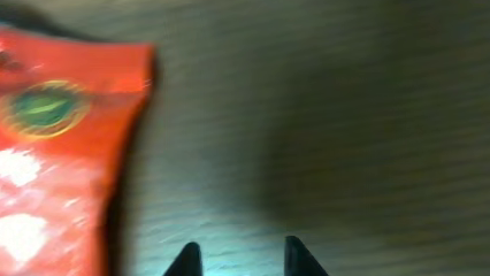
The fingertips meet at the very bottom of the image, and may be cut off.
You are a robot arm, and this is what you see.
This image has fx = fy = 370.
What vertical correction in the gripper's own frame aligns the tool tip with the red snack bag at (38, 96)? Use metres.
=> You'd move 0.023 metres up.
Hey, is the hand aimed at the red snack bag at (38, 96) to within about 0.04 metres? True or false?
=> false
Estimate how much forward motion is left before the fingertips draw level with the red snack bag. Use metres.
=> 0.072 metres ahead.
